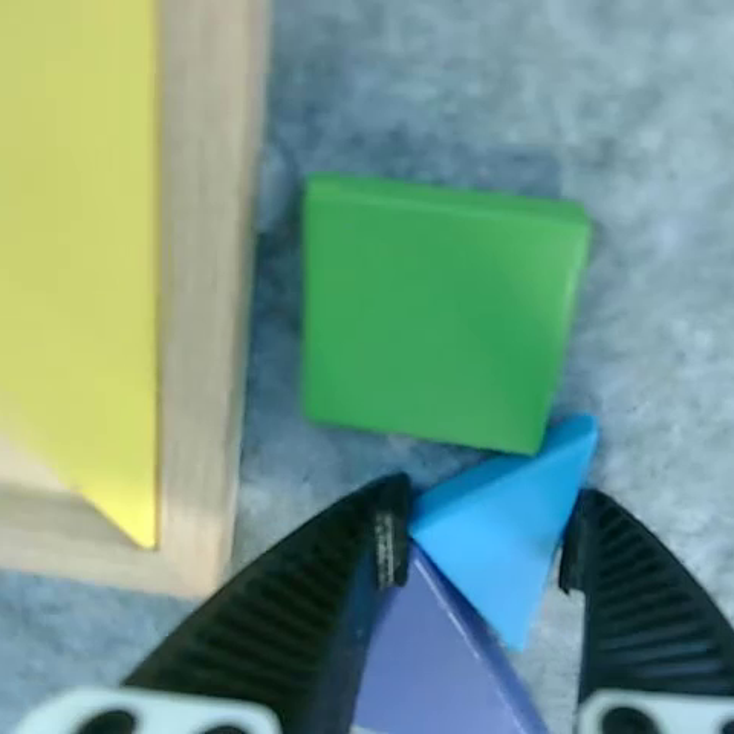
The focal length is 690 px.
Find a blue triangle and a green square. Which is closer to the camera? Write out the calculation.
Blue triangle: at (490, 526), depth ≈ 12.1 cm
Green square: at (442, 291), depth ≈ 9.8 cm
Comparison: 9.8 < 12.1
Closer: green square
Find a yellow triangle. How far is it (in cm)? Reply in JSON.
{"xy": [51, 77], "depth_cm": 9.2}
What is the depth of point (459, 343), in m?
0.10
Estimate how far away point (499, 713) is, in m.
0.14
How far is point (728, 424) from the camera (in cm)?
11.5
